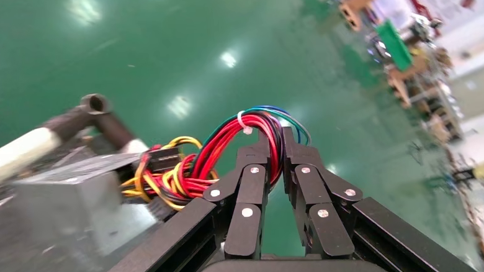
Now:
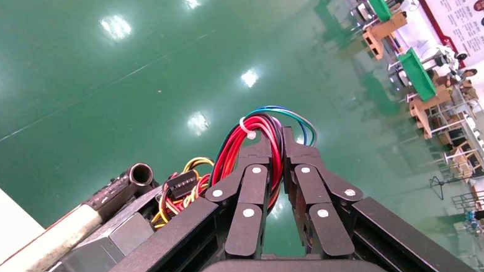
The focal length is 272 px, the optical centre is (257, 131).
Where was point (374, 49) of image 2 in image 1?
[352, 22]
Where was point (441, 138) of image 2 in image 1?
[419, 106]
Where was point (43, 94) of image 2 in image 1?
[6, 71]
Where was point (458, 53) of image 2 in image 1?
[433, 21]
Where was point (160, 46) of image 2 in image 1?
[129, 21]
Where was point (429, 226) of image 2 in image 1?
[410, 190]
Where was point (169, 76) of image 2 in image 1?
[142, 51]
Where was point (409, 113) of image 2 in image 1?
[388, 84]
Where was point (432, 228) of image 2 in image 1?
[413, 192]
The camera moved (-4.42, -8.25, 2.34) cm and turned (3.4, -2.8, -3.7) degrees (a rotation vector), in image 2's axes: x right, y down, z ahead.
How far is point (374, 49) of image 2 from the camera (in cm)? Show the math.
Same point in image 1: (352, 22)
Lens distortion: small
Corrected for the turn = (352, 22) rotated by (-3.4, 2.8, 3.7) degrees = (371, 45)
Disparity in y = 45 − 49 = -4 px, too small to triangulate
Estimated depth ≈ 437.0 cm
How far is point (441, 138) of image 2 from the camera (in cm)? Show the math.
Same point in image 1: (419, 106)
Lens distortion: small
Corrected for the turn = (419, 106) rotated by (-3.4, 2.8, 3.7) degrees = (438, 133)
Disparity in y = 133 − 138 = -5 px, too small to triangulate
Estimated depth ≈ 507.2 cm
